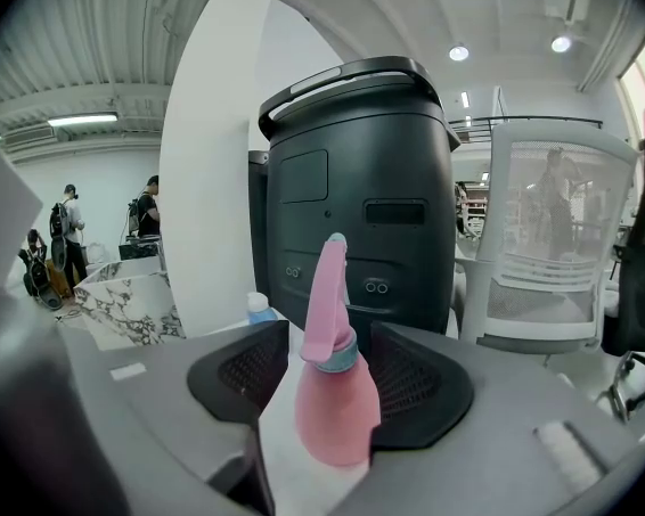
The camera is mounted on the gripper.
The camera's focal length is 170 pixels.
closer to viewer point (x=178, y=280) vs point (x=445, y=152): point (x=445, y=152)
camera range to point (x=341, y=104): 30.6 cm
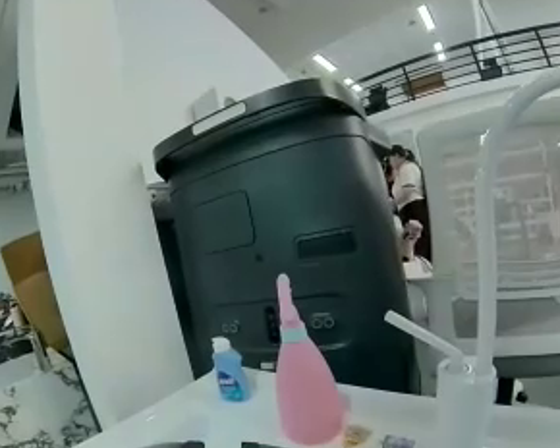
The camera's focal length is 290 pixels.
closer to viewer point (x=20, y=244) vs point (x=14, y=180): point (x=20, y=244)
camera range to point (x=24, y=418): 49.2 cm
